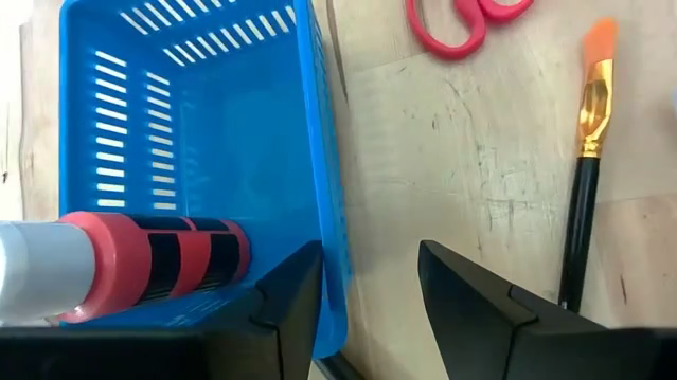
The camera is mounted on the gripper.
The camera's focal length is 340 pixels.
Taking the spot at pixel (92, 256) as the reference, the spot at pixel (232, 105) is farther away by 0.086 m.
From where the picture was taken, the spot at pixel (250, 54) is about 0.183 m away.
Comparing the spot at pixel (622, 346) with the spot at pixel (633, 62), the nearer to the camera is the spot at pixel (622, 346).
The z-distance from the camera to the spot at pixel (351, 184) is 0.161 m.
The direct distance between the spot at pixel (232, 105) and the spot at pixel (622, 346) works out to 0.181 m.
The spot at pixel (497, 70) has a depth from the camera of 0.147 m.
